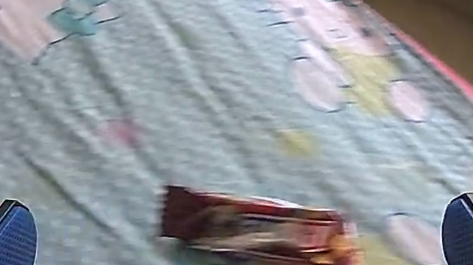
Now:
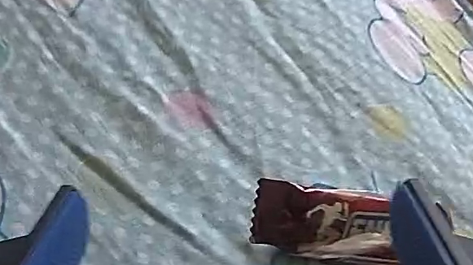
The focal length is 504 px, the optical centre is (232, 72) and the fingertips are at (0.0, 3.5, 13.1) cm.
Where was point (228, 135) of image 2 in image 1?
[149, 153]
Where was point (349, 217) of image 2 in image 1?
[239, 218]
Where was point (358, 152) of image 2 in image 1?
[265, 168]
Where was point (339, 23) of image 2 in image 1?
[259, 62]
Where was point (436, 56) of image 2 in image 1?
[359, 87]
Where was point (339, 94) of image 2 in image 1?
[252, 121]
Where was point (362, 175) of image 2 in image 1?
[267, 187]
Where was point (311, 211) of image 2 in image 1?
[203, 211]
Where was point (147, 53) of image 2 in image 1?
[90, 92]
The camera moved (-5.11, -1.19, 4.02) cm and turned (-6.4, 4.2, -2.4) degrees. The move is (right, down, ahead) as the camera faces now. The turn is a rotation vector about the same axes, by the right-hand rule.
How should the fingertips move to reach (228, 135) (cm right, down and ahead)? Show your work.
Same point in image 1: (149, 153)
Lens distortion: small
Corrected for the turn = (149, 153) rotated by (6.4, -4.2, 2.4) degrees = (109, 92)
Shift in x = 109 − 228 = -119 px
Pixels from centre = 109 − 232 = -123 px
Depth = (focal length × move right − pixels from centre × move ahead) ÷ shift = (504 × (-5.11) − (-123) × 4.02) ÷ (-119) = (-2575.44 − (-494.46)) ÷ (-119) = -2080.98 ÷ (-119) = 17.5 cm
Right of the camera = (x − centre x) × depth ÷ focal length = (228 − 232) × 17.5 ÷ 504 = -0.1 cm
Down from the camera = (y − centre y) × depth ÷ focal length = (135 − 72) × 17.5 ÷ 504 = 2.2 cm
From the fingertips = (right, down, depth) − fingertips = (-0.1, 2.2, 17.5) − (0.0, 3.5, 13.1) = (-0.1, -1.3, 4.4) cm
Is that point where the fingertips would close? no
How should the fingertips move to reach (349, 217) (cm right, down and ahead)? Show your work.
Same point in image 1: (239, 218)
Lens distortion: small
Corrected for the turn = (239, 218) rotated by (6.4, -4.2, 2.4) degrees = (197, 158)
Shift in x = 197 − 349 = -152 px
Pixels from centre = 197 − 232 = -35 px
Depth = (focal length × move right − pixels from centre × move ahead) ÷ shift = (504 × (-5.11) − (-35) × 4.02) ÷ (-152) = (-2575.44 − (-140.7)) ÷ (-152) = -2434.74 ÷ (-152) = 16.0 cm
Right of the camera ≈ 3.9 cm
Down from the camera ≈ 4.9 cm
From the fingertips = (right, down, depth) − fingertips = (3.9, 4.9, 16.0) − (0.0, 3.5, 13.1) = (3.9, 1.4, 2.9) cm
Is that point where the fingertips would close? no
